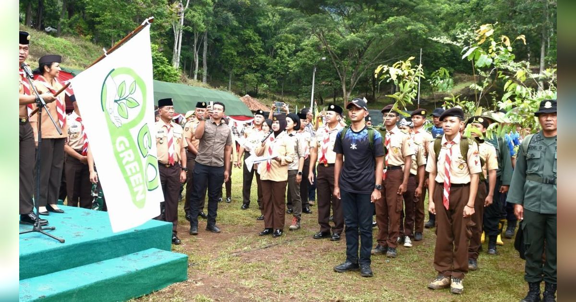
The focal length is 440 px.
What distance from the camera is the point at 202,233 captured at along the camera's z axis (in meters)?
7.25

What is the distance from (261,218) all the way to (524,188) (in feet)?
16.9

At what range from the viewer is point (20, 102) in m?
3.74

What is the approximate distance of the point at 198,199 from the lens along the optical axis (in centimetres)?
706

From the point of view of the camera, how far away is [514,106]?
4.91 m

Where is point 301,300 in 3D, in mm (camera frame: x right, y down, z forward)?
(139, 1520, 4520)

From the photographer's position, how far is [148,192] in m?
4.37

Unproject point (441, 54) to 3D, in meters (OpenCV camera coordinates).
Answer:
(11.66, -7.35, 33.81)

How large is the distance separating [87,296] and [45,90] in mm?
2401

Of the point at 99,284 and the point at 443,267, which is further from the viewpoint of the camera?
the point at 443,267

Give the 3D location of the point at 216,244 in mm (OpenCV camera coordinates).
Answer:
(-1062, 1389, 6582)

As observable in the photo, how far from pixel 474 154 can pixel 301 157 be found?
11.5 feet

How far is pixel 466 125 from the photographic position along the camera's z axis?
502 cm

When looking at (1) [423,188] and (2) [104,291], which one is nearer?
(2) [104,291]

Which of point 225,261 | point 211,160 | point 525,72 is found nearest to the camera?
point 525,72

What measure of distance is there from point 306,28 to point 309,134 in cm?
2459

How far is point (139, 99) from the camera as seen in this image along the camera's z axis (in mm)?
4387

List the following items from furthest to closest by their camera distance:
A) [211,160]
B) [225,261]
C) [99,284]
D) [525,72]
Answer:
[211,160]
[225,261]
[525,72]
[99,284]

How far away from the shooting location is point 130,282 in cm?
422

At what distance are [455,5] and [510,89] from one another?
3656cm

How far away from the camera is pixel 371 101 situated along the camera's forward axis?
44750mm

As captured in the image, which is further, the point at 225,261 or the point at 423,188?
the point at 423,188

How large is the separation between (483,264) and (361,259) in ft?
6.10
